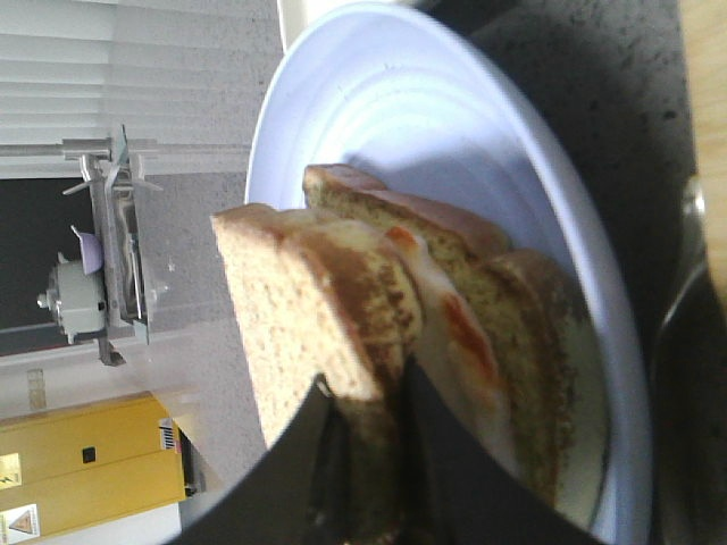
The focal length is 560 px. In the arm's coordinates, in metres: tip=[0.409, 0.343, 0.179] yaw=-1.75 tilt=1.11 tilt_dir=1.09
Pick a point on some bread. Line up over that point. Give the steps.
Bread: pixel (324, 292)
Spot straight below the gripper: (567, 374)
Gap right in the picture ≈ 0.007 m, after correcting for the viewing angle (in raw pixels, the point is left of the landing spot)
Gap up in the picture ≈ 0.028 m
Picture right, in the arm's axes = (cos(yaw), sin(yaw)) = (cos(-1.75), sin(-1.75)) = (-0.178, -0.984)
Picture up, in the arm's axes = (-sin(yaw), cos(yaw)) = (0.984, -0.178)
Move = gap right · picture right + gap up · picture up = 0.007 · (-0.178, -0.984) + 0.028 · (0.984, -0.178) = (0.026, -0.012) m
Target = tip + move = (0.409, 0.343) + (0.026, -0.012) = (0.435, 0.331) m
Length of the move = √(0.026² + (-0.012)²) = 0.029 m
Lined up before moving (within 0.02 m)? 0.029 ≥ 0.02, so no
